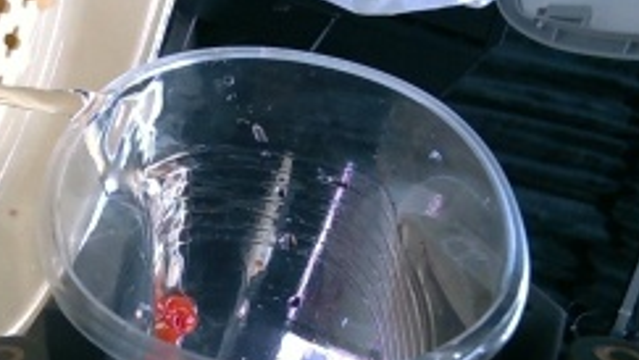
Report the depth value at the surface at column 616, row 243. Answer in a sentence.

Seen from the camera, the surface at column 616, row 243 lies at a depth of 223 cm.

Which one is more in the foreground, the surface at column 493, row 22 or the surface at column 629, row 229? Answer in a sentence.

Out of the surface at column 493, row 22 and the surface at column 629, row 229, closest to the camera is the surface at column 493, row 22.

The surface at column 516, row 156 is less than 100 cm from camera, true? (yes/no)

no

